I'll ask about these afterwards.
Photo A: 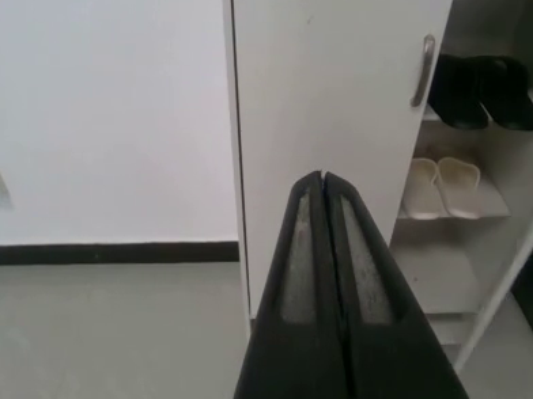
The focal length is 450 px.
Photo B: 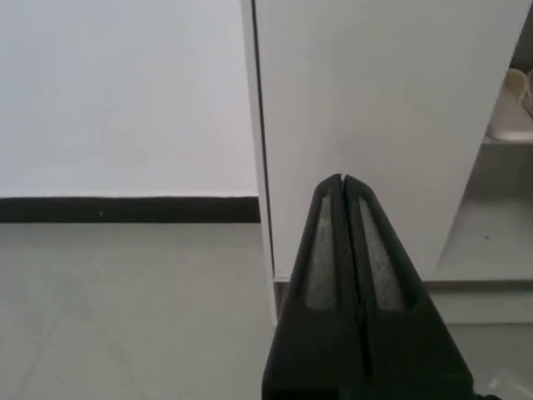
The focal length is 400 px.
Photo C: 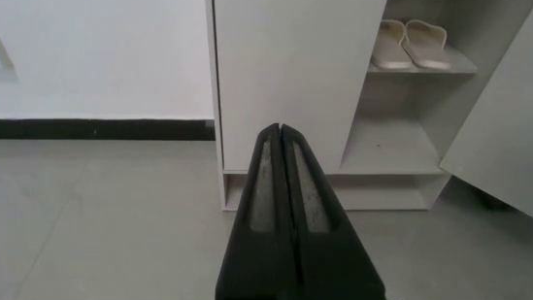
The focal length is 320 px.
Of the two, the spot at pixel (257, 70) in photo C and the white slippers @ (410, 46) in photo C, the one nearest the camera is the spot at pixel (257, 70) in photo C.
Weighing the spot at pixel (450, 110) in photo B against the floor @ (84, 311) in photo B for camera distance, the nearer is the spot at pixel (450, 110) in photo B.
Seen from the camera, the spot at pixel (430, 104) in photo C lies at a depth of 0.706 m.
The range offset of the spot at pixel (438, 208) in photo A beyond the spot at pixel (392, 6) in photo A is 0.277 m.
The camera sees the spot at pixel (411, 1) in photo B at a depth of 0.304 m.
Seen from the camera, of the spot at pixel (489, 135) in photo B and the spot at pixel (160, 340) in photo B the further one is the spot at pixel (160, 340) in photo B.
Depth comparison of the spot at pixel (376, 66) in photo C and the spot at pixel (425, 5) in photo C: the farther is the spot at pixel (425, 5) in photo C.
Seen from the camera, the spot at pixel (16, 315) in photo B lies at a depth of 0.701 m.
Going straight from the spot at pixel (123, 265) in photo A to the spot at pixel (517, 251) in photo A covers 0.825 m.
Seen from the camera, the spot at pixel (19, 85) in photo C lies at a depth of 0.729 m.
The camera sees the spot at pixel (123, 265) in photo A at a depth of 1.060 m.
